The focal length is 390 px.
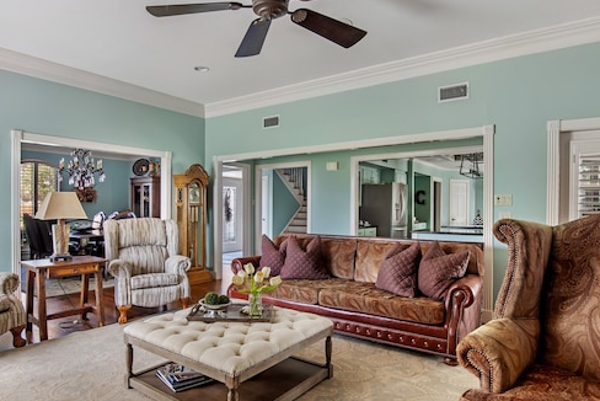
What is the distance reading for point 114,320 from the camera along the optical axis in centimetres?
403

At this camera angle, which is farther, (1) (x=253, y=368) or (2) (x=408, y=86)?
(2) (x=408, y=86)

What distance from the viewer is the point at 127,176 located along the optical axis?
32.8 ft

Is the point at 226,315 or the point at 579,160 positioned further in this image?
the point at 579,160

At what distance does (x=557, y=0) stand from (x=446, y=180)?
8141mm

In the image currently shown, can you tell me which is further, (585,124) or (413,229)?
(413,229)

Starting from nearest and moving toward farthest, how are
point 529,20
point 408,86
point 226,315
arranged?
point 226,315, point 529,20, point 408,86

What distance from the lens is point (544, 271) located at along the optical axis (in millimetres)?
2041

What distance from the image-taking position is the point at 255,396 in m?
2.34

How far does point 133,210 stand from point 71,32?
236 inches

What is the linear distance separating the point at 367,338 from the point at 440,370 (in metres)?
0.66

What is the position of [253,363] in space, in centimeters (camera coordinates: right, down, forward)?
(-25, 87, 207)

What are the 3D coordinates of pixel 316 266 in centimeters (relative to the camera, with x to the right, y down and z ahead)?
(17, 70, 423)

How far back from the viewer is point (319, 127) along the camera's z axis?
5.15 m

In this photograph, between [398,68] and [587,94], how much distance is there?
5.70 ft

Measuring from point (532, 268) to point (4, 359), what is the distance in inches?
144

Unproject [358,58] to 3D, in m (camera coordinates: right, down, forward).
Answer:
(0.62, -1.54, 4.33)

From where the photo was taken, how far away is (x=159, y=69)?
4.51 meters

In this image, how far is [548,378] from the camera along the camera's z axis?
1750 mm

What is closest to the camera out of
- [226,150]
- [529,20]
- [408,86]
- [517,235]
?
[517,235]

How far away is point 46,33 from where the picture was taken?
3.49 metres

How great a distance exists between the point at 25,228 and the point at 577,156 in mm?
8846

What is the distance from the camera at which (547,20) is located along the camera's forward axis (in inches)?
139
